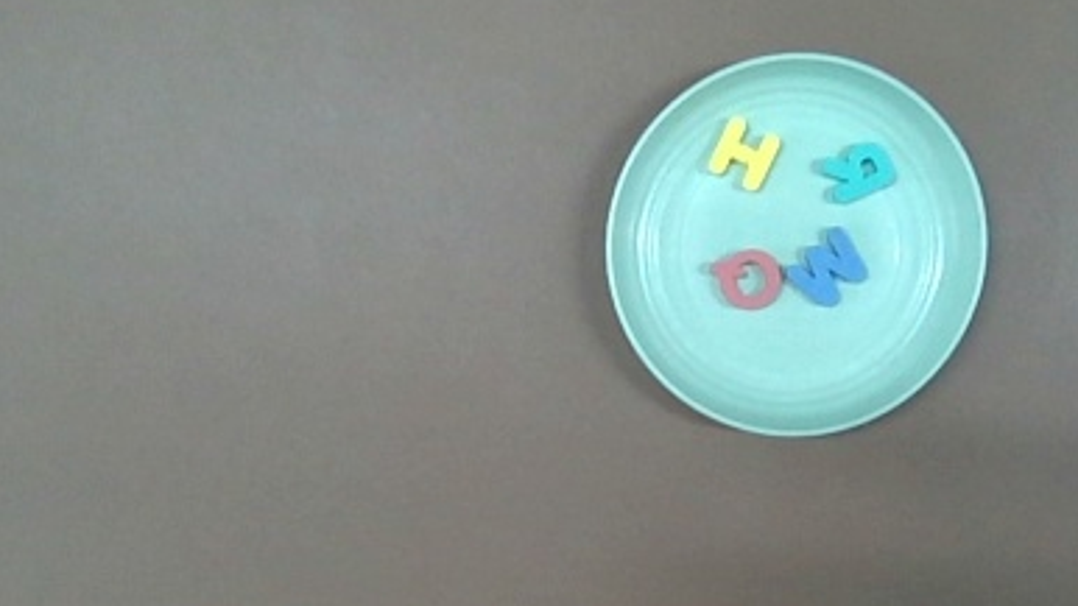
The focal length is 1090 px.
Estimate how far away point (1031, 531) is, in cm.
61.3
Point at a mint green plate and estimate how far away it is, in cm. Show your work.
Pixel: (786, 370)
Edges: (795, 54), (795, 434)
Span in the image = 434 - 54 = 380 px
Actual span ≈ 19.9 cm
Depth = focal length * actual span / span in the image = 1090 * 19.9 / 380 = 57.1 cm
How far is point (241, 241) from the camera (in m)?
0.597
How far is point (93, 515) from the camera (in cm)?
61.9
